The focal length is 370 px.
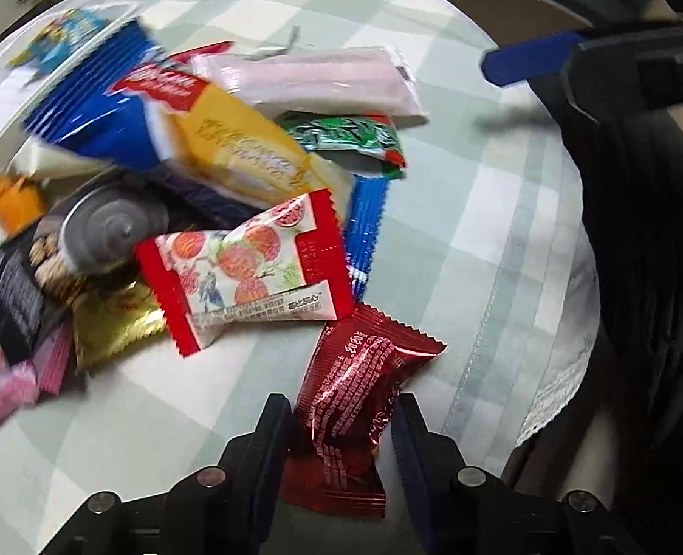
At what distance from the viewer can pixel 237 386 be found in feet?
0.413

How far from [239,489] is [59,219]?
106 mm

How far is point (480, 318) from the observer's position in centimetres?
13.7

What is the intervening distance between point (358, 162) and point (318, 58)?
5.1cm

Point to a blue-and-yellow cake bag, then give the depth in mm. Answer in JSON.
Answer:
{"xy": [170, 122], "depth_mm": 92}

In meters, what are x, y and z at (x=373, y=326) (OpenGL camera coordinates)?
(0.010, -0.015, -0.119)

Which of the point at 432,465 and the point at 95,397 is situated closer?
the point at 432,465

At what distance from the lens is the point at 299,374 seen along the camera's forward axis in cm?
12.8

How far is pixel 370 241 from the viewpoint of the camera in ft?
0.467

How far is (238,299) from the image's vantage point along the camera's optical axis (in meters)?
0.122

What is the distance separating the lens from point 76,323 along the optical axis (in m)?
0.112

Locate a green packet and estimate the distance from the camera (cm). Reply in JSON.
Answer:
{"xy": [352, 137], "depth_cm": 15.0}

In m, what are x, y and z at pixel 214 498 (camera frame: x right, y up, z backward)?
(-0.024, -0.041, -0.059)

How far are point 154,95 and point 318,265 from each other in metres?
0.075

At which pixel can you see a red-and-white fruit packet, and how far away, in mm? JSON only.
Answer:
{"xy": [249, 274], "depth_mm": 119}

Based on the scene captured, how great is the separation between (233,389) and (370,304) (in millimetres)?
59

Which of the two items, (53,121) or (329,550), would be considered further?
(329,550)

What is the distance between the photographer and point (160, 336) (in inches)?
5.18

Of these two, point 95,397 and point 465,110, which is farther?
point 465,110

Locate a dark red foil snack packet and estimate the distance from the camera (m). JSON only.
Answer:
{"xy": [355, 402], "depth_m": 0.103}

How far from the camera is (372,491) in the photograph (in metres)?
0.096

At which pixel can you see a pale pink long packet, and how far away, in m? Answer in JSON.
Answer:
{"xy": [316, 82], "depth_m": 0.141}
